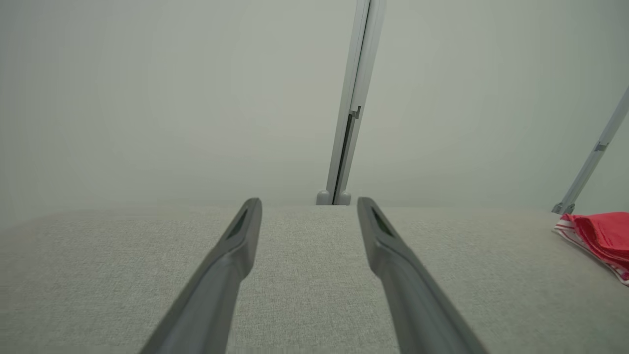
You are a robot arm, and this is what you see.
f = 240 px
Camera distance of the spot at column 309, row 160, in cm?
69.1 cm

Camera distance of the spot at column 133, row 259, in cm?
25.2 cm

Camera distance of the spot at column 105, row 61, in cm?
49.5 cm

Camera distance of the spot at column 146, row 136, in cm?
58.0 cm

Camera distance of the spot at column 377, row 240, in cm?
8.1 cm

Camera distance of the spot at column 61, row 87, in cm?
49.6 cm

